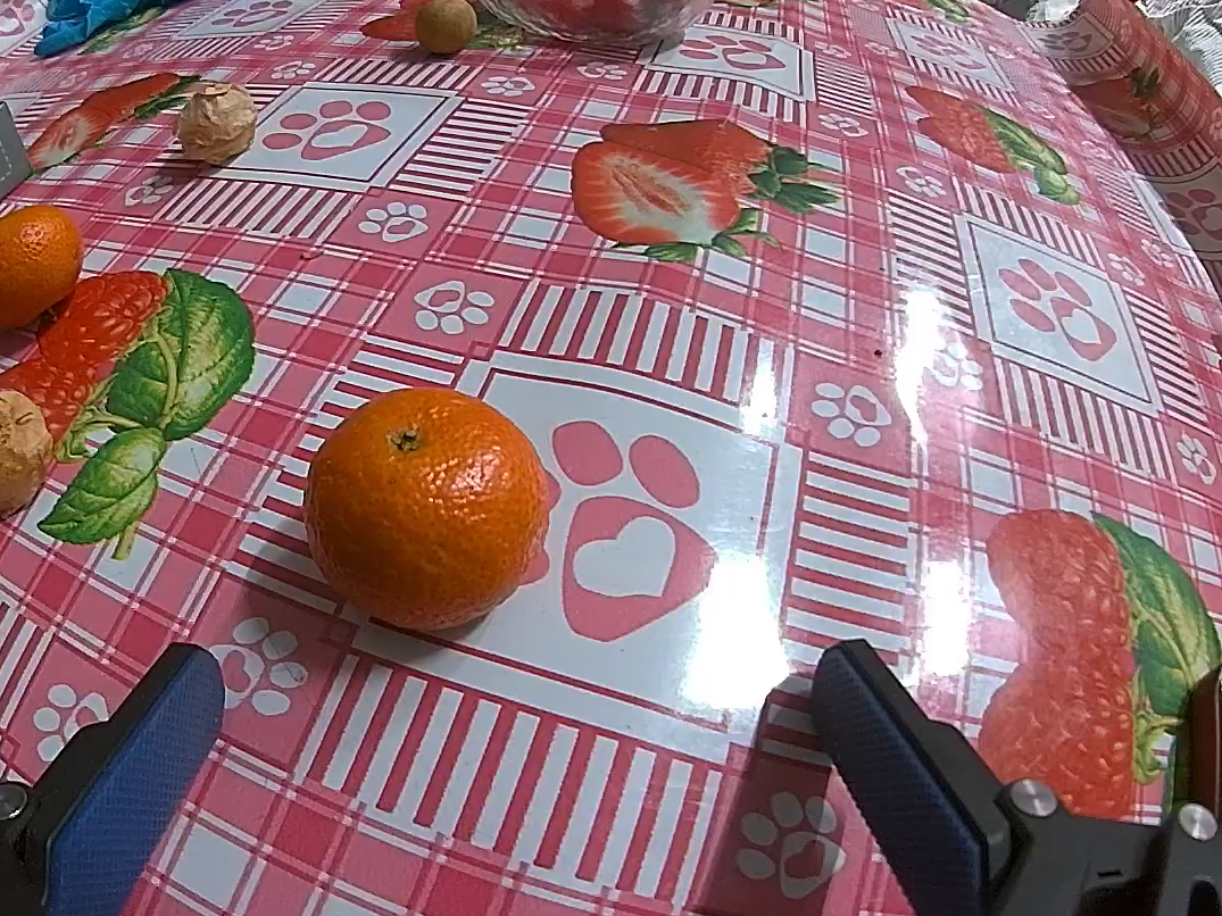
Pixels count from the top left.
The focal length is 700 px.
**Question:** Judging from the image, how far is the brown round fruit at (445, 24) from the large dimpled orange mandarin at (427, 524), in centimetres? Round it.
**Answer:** 23 centimetres.

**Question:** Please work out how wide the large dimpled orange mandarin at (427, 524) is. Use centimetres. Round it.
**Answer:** 4 centimetres.

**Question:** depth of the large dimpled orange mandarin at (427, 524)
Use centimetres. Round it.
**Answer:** 10 centimetres.

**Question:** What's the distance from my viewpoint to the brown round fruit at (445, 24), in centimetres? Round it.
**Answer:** 24 centimetres.

